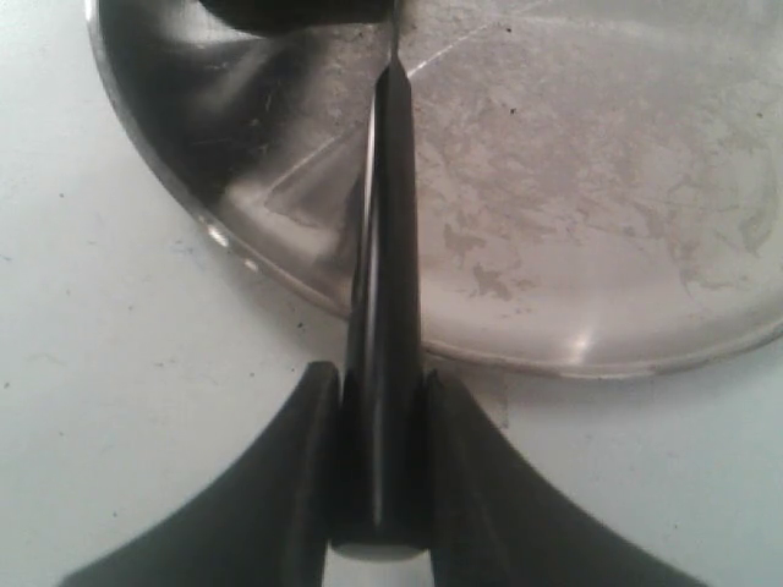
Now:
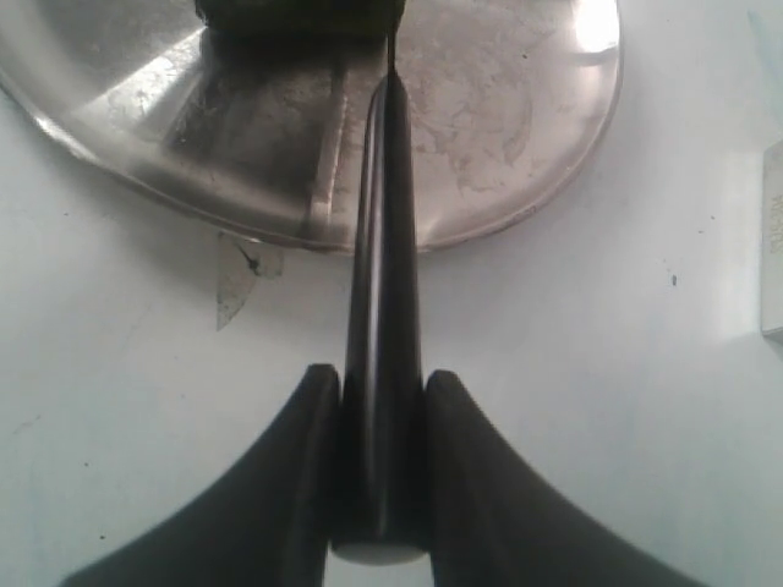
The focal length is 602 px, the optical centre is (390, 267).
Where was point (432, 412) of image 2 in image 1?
on the gripper
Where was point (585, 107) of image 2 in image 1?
out of view
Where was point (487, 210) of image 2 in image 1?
[727, 316]
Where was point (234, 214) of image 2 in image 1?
hidden
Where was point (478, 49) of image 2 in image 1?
[696, 106]
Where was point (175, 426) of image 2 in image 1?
out of view
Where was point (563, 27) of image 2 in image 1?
out of view
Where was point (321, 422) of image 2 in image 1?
on the gripper
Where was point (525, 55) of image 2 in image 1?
[758, 112]
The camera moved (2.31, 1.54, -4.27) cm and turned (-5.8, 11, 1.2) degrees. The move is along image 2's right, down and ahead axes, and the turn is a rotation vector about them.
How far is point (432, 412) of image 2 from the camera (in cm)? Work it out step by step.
Same point in image 1: it moves with the camera, so can't triangulate
Estimated depth: about 10.2 cm
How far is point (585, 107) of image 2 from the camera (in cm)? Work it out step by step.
Same point in image 1: out of view, so can't triangulate
Estimated depth: about 25.7 cm
